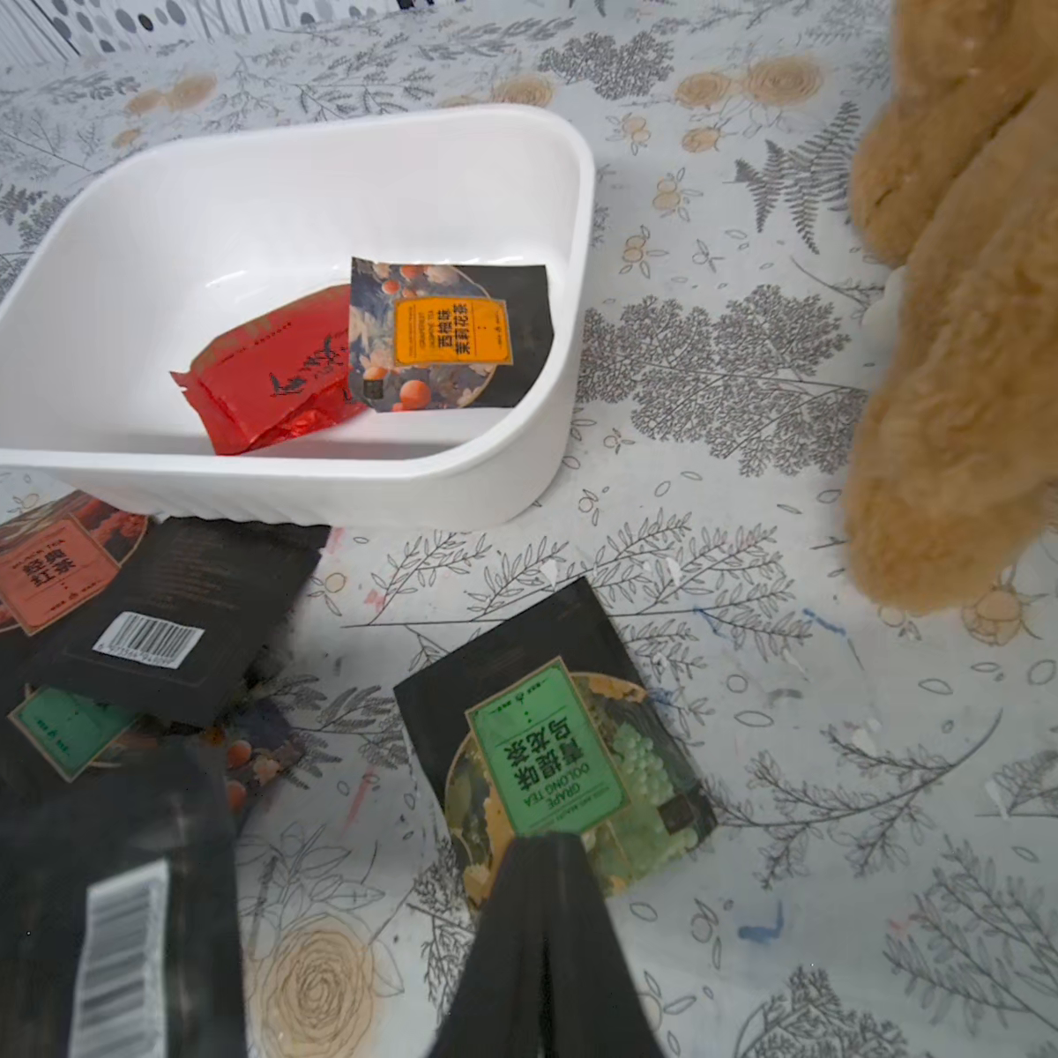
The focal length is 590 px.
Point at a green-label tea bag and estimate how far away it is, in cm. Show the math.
Location: (548, 752)
Opposite edges: (490, 781), (597, 732)
Size in the image = sqrt((597 - 490)^2 + (781 - 732)^2) = 118 px
Actual size ≈ 3.7 cm
Depth = focal length * actual size / size in the image = 590 * 3.7 / 118 = 18.5 cm
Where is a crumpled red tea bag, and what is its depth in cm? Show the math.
Location: (274, 383)
Opposite edges: (194, 410), (348, 350)
Size in the image = sqrt((348 - 194)^2 + (410 - 350)^2) = 165 px
Actual size ≈ 6.7 cm
Depth = focal length * actual size / size in the image = 590 * 6.7 / 165 = 24.0 cm
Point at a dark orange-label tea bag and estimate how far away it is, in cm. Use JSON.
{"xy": [452, 334], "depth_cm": 25.7}
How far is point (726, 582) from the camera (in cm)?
21.1
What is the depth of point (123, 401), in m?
0.29
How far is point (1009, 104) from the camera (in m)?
0.18
